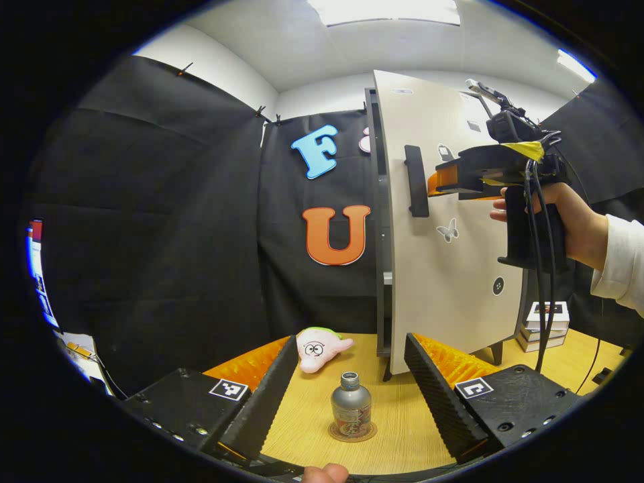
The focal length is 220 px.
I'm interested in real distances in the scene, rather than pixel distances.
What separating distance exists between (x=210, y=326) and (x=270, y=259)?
44.3 centimetres

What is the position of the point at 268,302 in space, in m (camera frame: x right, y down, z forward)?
(-0.269, 0.334, 0.996)

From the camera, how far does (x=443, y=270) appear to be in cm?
30.5

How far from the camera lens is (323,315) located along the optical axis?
0.902 meters

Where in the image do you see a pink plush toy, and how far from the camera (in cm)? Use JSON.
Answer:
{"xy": [319, 349], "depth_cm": 56.8}

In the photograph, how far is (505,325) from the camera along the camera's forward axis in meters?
0.310

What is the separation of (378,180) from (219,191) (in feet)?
2.324

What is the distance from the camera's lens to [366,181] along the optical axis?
94.4 centimetres

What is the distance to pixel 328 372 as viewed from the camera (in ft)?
1.700

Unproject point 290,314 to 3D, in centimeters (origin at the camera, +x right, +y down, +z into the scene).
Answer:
(-16.1, 39.4, 96.4)

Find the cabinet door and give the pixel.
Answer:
[451,267]

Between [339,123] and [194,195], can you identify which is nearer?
[194,195]

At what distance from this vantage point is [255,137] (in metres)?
1.007

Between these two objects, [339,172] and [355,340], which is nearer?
[355,340]

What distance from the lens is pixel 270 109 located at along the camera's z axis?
1601 mm

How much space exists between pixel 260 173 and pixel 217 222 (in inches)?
15.71

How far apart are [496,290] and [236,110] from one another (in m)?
1.362

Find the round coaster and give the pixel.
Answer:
(354,439)

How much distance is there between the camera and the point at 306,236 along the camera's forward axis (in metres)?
0.955

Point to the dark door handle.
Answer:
(416, 182)

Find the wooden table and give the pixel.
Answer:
(398, 430)

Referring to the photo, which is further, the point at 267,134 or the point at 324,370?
the point at 267,134
